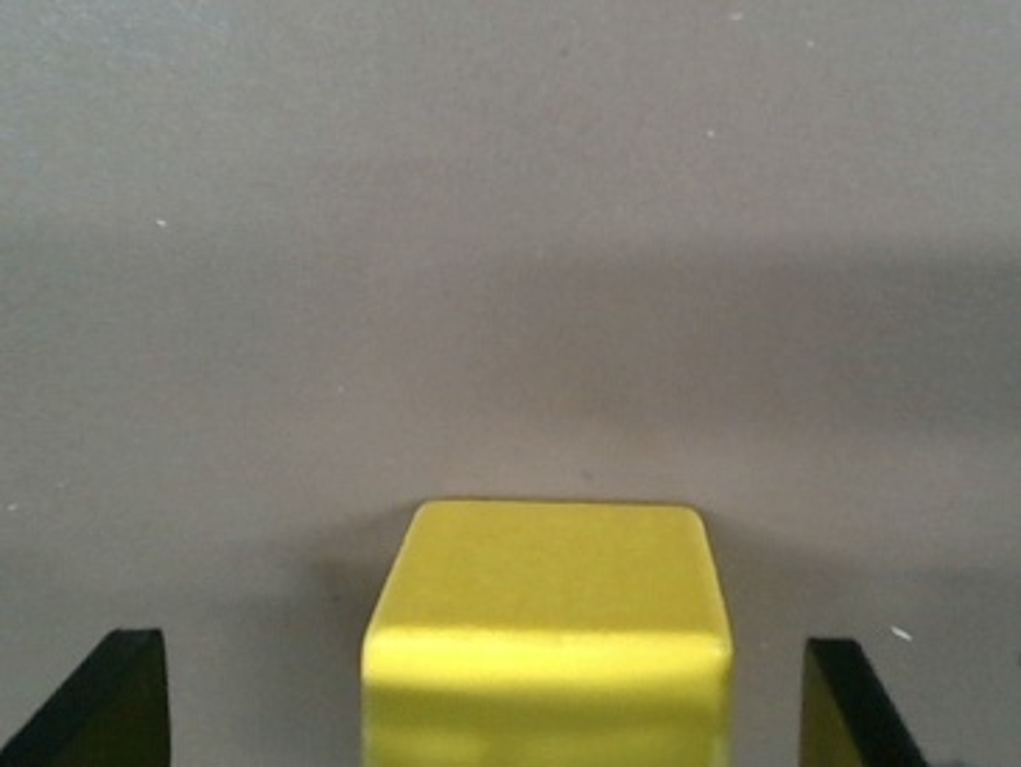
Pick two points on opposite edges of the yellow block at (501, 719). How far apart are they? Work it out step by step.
True size: about 4.9 cm
Endpoints: (365, 719), (728, 719)
Size in pixels = 728 - 365 = 363 px
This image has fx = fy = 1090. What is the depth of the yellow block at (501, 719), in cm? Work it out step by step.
Depth = focal length * true size / size in pixels = 1090 * 4.9 / 363 = 14.7 cm
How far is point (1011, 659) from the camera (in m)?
0.194
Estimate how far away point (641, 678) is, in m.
0.144
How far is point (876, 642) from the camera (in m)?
0.194
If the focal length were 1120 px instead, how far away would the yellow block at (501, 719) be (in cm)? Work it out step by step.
Depth = focal length * true size / size in pixels = 1120 * 4.9 / 363 = 15.1 cm
